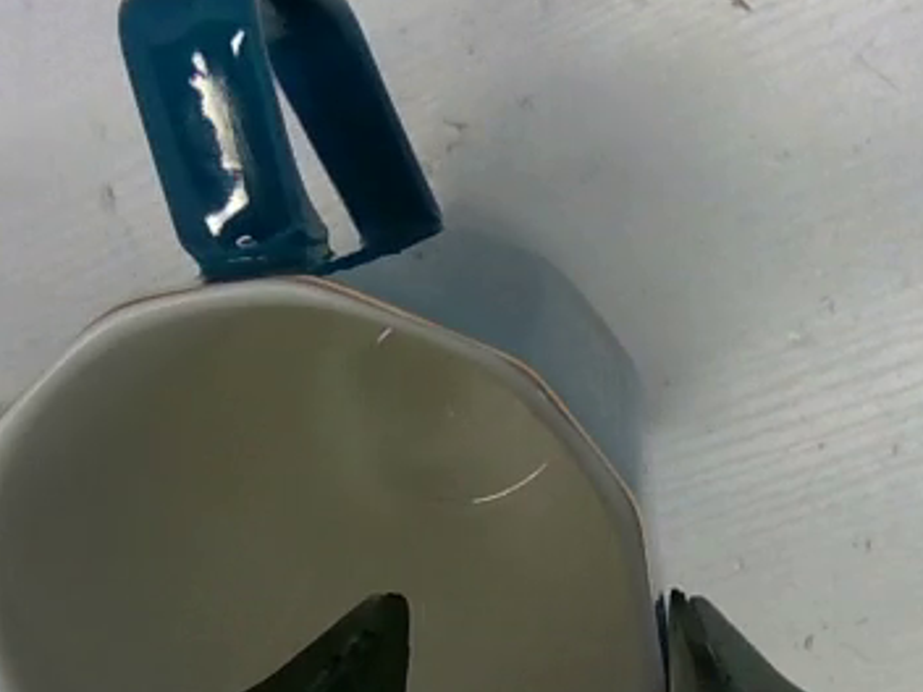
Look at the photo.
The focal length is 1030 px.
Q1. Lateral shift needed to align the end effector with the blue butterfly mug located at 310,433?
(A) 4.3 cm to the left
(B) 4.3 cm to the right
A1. A

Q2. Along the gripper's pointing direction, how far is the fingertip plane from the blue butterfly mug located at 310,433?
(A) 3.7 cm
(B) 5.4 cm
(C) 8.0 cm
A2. B

